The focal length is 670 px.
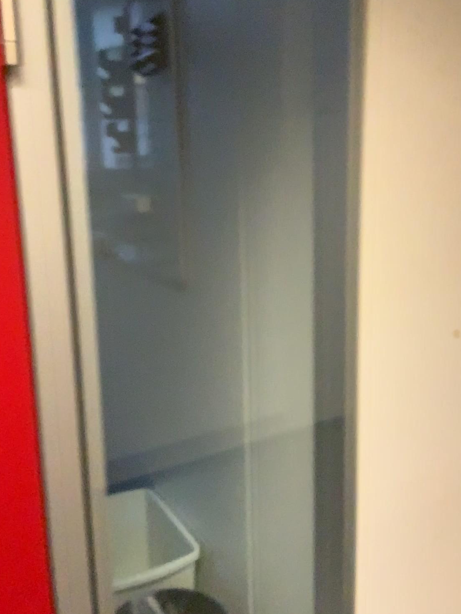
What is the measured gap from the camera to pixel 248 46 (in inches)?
52.1

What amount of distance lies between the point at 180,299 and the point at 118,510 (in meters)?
0.86

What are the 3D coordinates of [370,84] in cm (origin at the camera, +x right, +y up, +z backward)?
(22, 34, -102)

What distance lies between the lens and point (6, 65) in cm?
76

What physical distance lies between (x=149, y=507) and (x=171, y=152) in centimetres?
114

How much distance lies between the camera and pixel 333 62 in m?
1.02

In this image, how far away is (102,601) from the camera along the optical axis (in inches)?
38.6

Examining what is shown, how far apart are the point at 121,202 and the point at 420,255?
1.09m

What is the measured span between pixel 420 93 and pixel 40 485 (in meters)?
0.82

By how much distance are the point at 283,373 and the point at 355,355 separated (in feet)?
0.99

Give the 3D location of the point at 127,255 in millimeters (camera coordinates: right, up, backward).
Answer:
(-311, 156, -2029)

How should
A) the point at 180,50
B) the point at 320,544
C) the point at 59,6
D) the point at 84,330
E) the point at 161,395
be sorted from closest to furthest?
the point at 59,6, the point at 84,330, the point at 320,544, the point at 180,50, the point at 161,395

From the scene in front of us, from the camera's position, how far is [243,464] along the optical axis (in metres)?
1.63

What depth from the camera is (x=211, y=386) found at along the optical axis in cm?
170

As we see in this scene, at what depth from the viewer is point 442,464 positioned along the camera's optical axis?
1.30 m

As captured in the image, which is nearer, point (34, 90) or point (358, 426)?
point (34, 90)

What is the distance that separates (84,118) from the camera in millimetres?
2114

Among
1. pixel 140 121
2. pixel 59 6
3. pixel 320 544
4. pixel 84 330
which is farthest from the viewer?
pixel 140 121

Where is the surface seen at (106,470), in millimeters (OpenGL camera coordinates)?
(-438, -572, -2400)

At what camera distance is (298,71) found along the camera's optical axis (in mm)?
1196

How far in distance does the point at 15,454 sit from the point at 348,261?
573mm

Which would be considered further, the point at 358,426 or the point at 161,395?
the point at 161,395

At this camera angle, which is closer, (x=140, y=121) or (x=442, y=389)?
(x=442, y=389)
